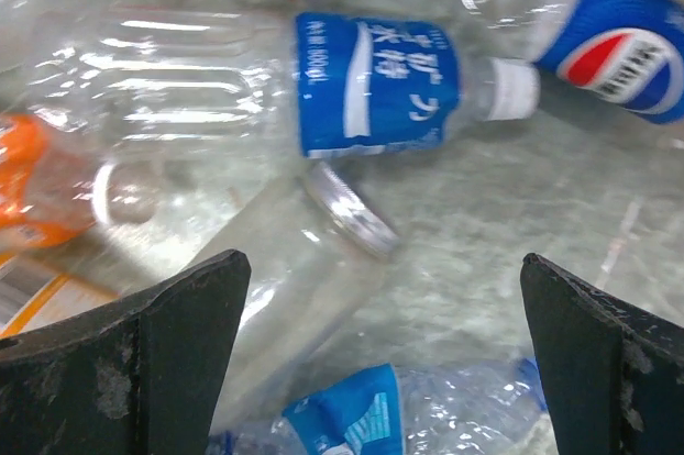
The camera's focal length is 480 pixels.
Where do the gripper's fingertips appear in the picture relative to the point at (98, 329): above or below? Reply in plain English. The gripper's fingertips appear above the point at (98, 329) in the picture.
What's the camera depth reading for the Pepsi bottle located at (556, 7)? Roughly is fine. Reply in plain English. 21 cm.
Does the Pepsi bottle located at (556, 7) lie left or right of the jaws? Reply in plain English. Looks like right.
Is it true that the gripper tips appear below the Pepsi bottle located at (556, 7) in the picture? Yes.
